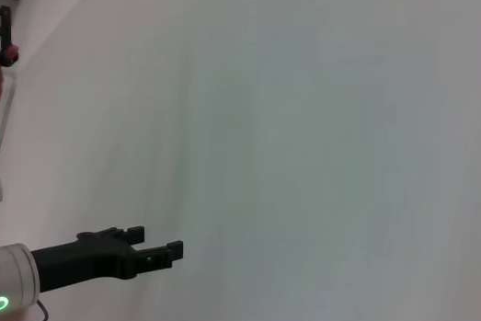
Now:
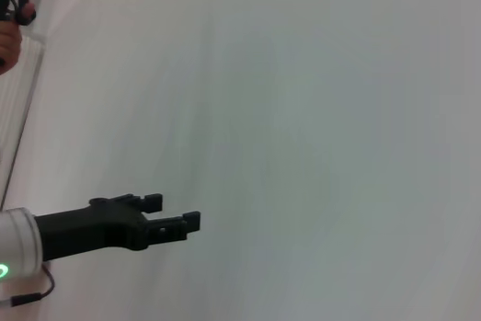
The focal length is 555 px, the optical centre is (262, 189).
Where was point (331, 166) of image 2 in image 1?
[304, 193]
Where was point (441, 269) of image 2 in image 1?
[409, 286]
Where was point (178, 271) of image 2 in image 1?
[161, 299]
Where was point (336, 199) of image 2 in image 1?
[310, 223]
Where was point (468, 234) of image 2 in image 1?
[432, 251]
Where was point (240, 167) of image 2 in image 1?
[218, 196]
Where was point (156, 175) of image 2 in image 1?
[136, 206]
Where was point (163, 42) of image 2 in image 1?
[138, 77]
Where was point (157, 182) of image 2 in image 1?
[137, 213]
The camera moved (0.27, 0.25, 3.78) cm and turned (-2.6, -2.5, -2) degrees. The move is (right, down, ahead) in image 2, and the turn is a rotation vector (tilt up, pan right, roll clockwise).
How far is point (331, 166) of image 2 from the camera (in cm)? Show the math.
Match in image 1: (304, 193)
Lens distortion: small
With the camera's turn undone = (304, 193) rotated by (2.6, 2.5, 2) degrees = (329, 170)
Shift in y = 170 - 166 = 4 px, too small to triangulate
Depth ≈ 67.8 cm
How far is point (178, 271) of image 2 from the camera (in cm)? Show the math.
Match in image 1: (161, 299)
Lens distortion: small
With the camera's turn undone = (161, 299) rotated by (2.6, 2.5, 2) degrees = (183, 269)
Shift in x = 183 - 178 = 5 px, too small to triangulate
Depth ≈ 90.3 cm
